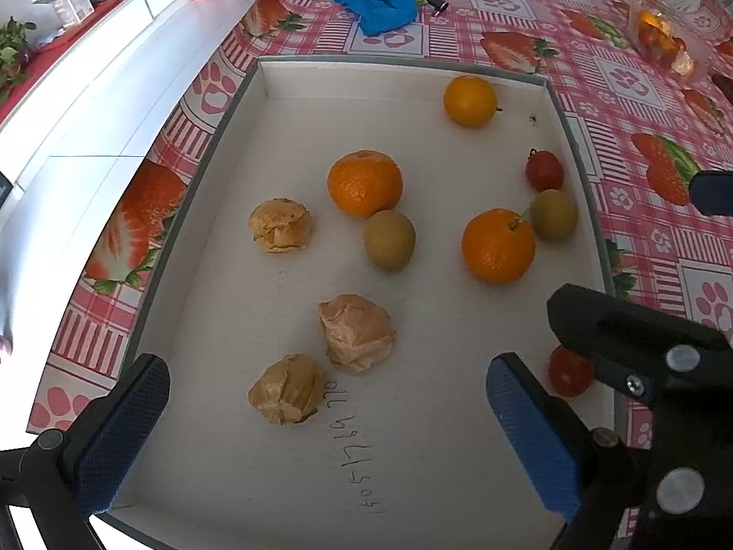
**hey, quick one: if someone slid the blue cloth at 385,4 over to the shallow white tray at 399,497, would it be getting closer to the camera or farther from it?**
closer

**Is the large orange at 365,186 narrow enough for gripper fingers that max out at 0.02 m? Yes or no?**
no

**Is the blue cloth at 385,4 farther from the camera than the large orange at 365,186? Answer farther if so, closer if not.**
farther

**Which way in the image, up or down, should the robot move the shallow white tray at 399,497 to put it at the blue cloth at 385,4?**
up

